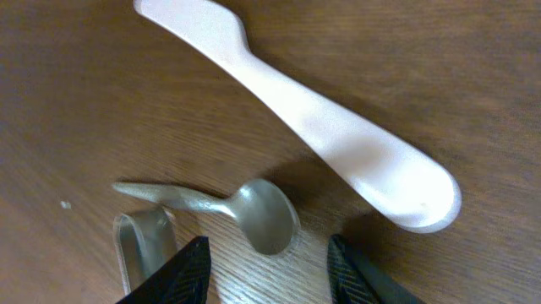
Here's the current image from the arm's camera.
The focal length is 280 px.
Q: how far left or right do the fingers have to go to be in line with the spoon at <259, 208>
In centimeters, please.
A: 0.4 cm left
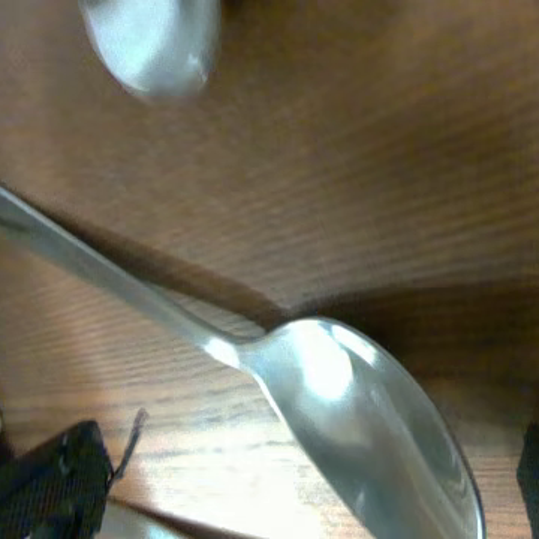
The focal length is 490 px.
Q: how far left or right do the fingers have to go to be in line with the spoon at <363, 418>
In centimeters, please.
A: 1.1 cm right
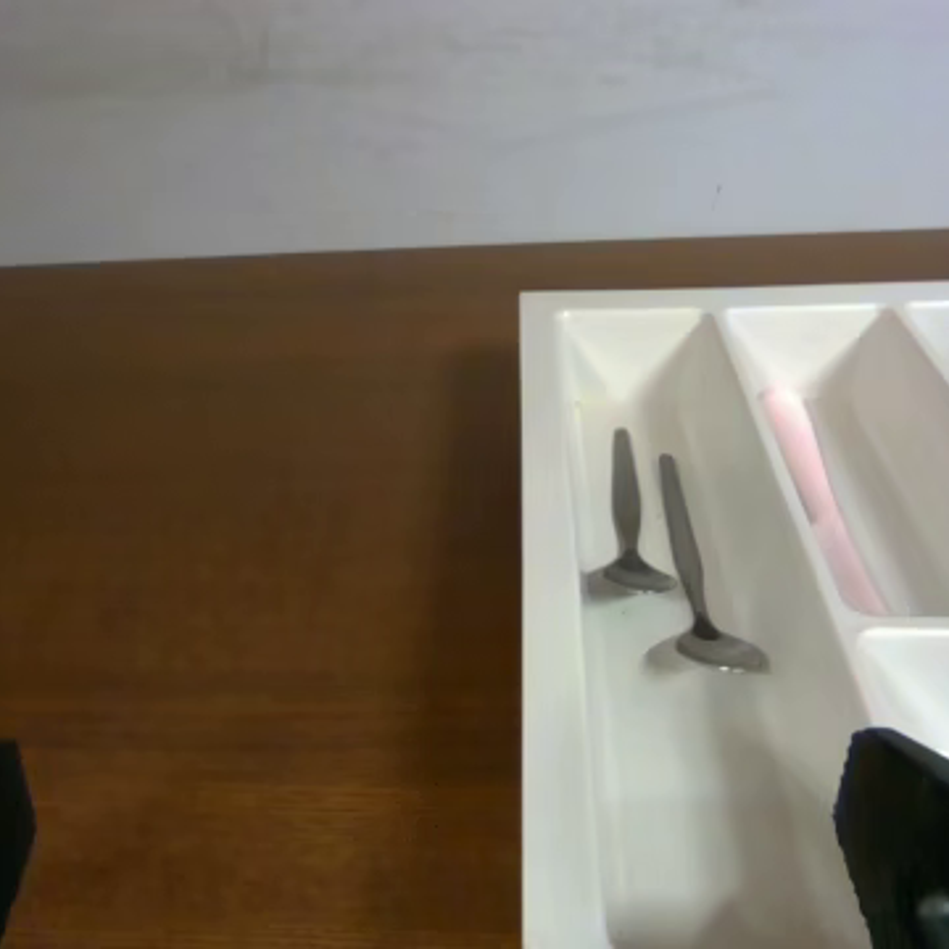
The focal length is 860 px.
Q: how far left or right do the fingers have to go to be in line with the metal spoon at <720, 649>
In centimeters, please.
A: 9.8 cm right
